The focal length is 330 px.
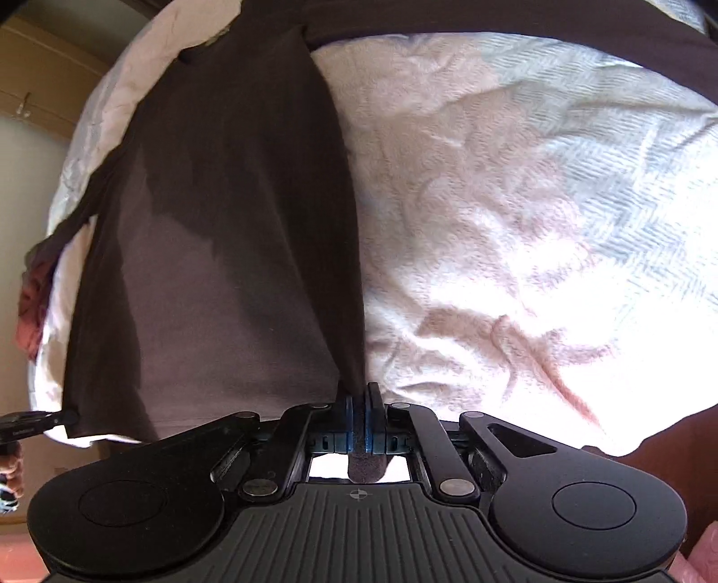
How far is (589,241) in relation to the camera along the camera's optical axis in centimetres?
19.9

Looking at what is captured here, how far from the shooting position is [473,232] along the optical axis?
0.757 feet

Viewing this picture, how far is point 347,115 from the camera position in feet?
0.912

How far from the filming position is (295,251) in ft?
0.841

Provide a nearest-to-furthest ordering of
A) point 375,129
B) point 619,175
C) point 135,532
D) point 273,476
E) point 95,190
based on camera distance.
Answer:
point 135,532
point 273,476
point 619,175
point 375,129
point 95,190

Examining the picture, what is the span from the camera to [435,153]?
0.245 metres

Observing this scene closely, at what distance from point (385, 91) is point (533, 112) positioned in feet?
0.456

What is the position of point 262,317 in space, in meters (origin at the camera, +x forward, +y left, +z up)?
(0.279, 0.077, -0.003)

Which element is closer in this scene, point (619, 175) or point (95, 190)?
point (619, 175)

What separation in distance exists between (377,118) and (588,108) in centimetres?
19.4

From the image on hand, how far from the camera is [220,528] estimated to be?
0.046m

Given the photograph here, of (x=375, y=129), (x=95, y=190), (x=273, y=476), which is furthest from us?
(x=95, y=190)

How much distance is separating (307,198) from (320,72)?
168 millimetres

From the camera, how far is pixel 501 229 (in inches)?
8.80

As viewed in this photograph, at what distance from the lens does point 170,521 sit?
4.3 centimetres

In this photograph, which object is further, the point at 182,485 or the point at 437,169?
the point at 437,169

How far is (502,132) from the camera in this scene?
0.227 m

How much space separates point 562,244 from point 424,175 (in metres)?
0.120

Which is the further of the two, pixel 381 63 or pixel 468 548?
pixel 381 63

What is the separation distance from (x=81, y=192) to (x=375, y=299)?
36.42 inches

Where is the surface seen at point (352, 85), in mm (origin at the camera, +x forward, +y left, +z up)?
(281, 0, 229)

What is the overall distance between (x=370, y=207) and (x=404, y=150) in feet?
0.195

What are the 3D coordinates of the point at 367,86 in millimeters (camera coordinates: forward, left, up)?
(275, -14, 223)
